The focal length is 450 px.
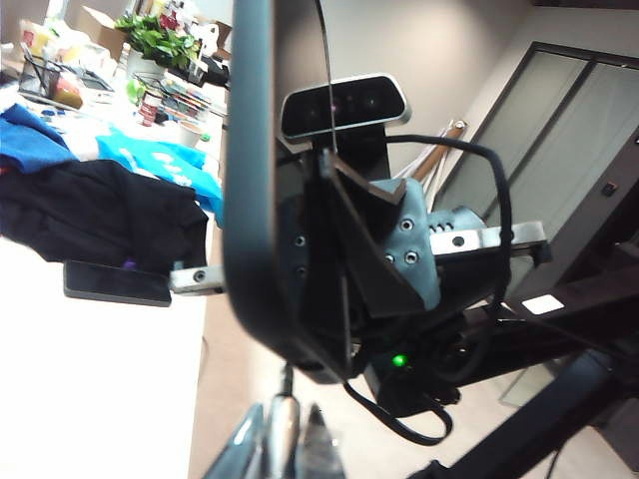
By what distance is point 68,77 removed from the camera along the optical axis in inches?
49.05

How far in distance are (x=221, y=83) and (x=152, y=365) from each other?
82.35 inches

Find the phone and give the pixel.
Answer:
[275,179]

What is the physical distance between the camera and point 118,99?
147.2 cm

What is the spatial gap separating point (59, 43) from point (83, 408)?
131.4 cm

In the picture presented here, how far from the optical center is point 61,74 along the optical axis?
1.239 meters

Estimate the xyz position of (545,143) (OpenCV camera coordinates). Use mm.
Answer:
(1789, -802, 3745)

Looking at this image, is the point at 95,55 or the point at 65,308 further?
the point at 95,55

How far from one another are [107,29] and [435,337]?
174.6cm

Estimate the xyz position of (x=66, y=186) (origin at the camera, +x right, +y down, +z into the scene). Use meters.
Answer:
(-0.418, -0.087, 0.728)

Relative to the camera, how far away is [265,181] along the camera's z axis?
74mm

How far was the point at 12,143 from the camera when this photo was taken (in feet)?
2.344

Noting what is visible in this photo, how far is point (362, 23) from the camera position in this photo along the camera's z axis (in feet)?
12.054

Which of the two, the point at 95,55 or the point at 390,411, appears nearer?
the point at 390,411

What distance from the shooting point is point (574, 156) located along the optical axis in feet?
11.417

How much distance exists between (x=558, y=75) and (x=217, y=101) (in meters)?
3.124

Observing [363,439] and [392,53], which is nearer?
[363,439]

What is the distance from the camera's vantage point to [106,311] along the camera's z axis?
65.1 cm
